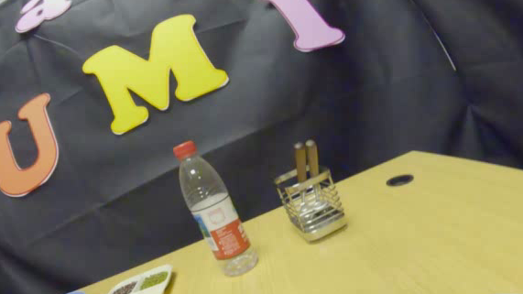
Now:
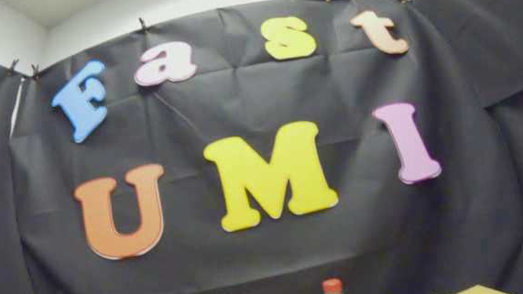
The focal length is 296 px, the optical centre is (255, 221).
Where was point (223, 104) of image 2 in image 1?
[98, 22]
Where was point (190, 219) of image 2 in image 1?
[81, 133]
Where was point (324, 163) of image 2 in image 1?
[207, 46]
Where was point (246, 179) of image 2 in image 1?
[127, 79]
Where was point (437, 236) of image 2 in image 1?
[355, 107]
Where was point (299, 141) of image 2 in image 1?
[176, 33]
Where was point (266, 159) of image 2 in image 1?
[145, 57]
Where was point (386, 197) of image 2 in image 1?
[284, 67]
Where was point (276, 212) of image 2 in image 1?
[163, 104]
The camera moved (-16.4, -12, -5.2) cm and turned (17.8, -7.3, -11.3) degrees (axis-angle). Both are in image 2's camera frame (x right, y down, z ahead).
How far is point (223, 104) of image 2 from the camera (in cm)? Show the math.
Match in image 1: (98, 22)
Lens distortion: too large to triangulate
Depth by eye ≈ 89.9 cm
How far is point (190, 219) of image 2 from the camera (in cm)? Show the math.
Match in image 1: (81, 133)
Lens distortion: too large to triangulate
Depth by eye ≈ 86.8 cm
